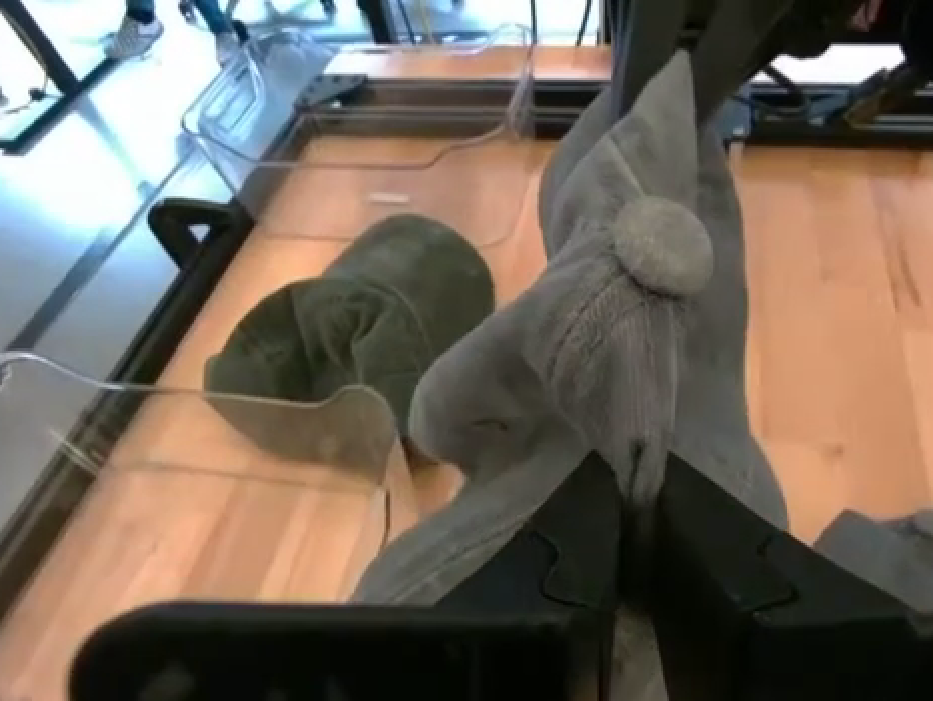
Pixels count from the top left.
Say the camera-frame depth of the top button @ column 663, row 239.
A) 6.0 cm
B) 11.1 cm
B
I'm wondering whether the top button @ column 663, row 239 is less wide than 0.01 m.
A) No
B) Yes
A
